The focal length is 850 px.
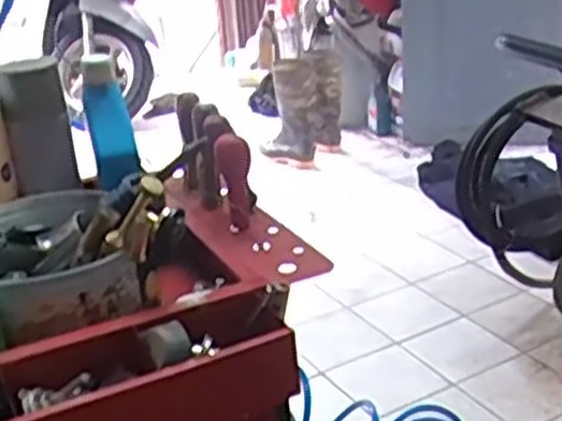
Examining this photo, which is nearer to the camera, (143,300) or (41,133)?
(143,300)

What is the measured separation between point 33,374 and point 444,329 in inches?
61.93

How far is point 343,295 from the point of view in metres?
2.268

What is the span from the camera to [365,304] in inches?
85.61

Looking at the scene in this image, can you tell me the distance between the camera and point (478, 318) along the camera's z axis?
213.1cm

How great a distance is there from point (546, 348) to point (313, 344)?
1.790 ft

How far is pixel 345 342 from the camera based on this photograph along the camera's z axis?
78.00 inches

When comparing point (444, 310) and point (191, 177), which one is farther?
point (444, 310)

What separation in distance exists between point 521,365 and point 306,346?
490 mm

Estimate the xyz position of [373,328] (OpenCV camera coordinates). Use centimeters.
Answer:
(22.7, 28.9, 207.0)

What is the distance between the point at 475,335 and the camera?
2.074 metres

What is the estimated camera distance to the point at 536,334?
203.8 cm

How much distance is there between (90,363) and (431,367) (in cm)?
134.0

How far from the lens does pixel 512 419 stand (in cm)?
169.8

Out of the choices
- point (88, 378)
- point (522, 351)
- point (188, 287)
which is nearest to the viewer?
point (88, 378)

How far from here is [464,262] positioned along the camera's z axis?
2391 millimetres

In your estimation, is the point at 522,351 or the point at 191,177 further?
the point at 522,351

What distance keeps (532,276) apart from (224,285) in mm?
1509

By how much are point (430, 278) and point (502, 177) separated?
0.671 metres

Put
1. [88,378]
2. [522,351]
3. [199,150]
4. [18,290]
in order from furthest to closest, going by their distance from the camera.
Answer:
1. [522,351]
2. [199,150]
3. [18,290]
4. [88,378]

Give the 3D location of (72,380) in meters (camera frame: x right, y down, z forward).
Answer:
(-0.156, 0.128, 0.650)

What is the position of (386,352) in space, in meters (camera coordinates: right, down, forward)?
(0.249, 0.337, 1.988)

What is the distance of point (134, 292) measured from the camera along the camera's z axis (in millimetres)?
743
